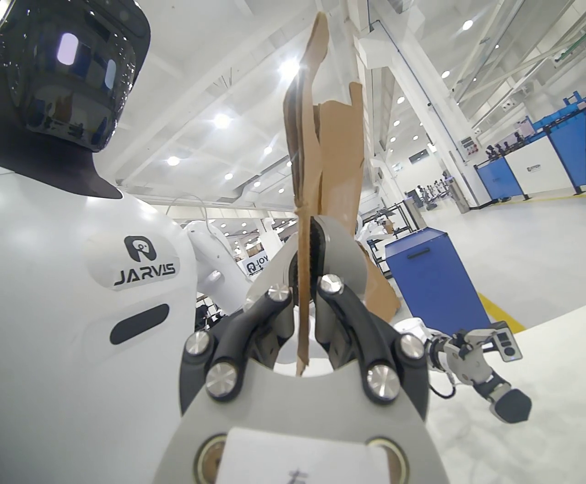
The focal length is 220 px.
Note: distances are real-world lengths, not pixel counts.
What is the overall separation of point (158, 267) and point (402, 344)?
25.0cm

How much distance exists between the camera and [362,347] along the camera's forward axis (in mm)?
66

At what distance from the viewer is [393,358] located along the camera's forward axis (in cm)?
6.9

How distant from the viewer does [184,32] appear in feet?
9.535

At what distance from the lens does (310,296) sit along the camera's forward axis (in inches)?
4.10

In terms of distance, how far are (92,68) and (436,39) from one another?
6.372 m

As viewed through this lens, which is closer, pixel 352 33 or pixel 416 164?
pixel 352 33

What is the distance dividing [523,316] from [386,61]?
15.590 feet

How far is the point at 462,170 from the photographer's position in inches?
174.14

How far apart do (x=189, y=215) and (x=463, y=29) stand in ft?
23.990

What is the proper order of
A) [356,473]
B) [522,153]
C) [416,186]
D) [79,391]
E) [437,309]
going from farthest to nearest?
[416,186], [522,153], [437,309], [79,391], [356,473]

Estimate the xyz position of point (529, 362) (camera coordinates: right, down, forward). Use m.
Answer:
(0.528, 0.295, 0.481)

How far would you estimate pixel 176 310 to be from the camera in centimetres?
26.9

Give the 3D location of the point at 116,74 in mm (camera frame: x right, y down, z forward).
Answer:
(-241, -209, 263)

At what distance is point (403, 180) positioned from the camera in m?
6.001

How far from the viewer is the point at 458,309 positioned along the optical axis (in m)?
1.271

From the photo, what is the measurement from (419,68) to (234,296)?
5494 millimetres

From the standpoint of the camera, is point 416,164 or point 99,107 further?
point 416,164

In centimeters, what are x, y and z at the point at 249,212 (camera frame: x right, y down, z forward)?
(-146.1, -63.2, 646.4)

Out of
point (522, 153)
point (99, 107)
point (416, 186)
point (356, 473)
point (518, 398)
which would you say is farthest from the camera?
point (416, 186)

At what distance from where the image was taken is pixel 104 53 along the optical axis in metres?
0.241

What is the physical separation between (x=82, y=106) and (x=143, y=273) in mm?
215

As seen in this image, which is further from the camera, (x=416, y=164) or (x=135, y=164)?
(x=416, y=164)
